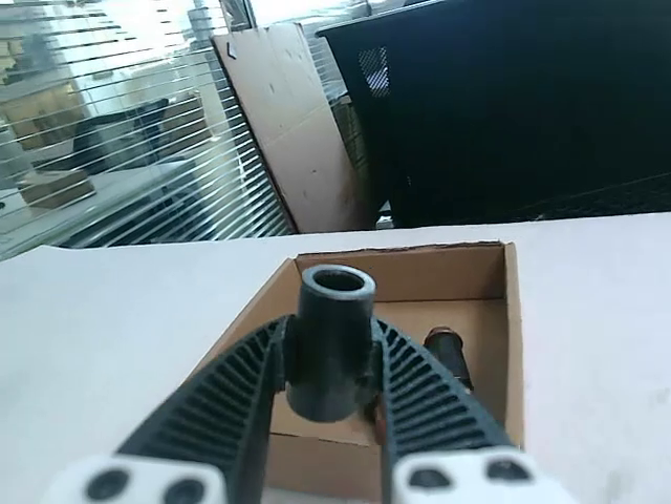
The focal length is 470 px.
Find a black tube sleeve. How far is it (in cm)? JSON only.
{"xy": [333, 369], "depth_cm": 12.1}
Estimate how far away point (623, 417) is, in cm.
21.4
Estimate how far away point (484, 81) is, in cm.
56.6
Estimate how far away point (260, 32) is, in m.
1.219
